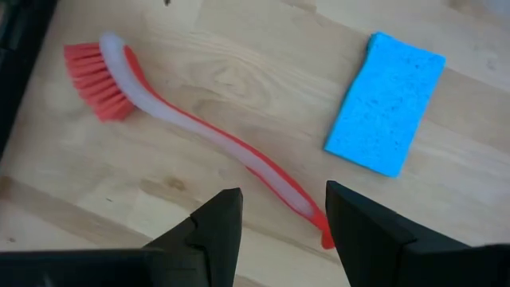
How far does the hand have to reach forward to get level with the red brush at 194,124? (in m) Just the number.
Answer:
0.113
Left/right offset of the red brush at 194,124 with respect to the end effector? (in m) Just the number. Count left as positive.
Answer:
+0.063
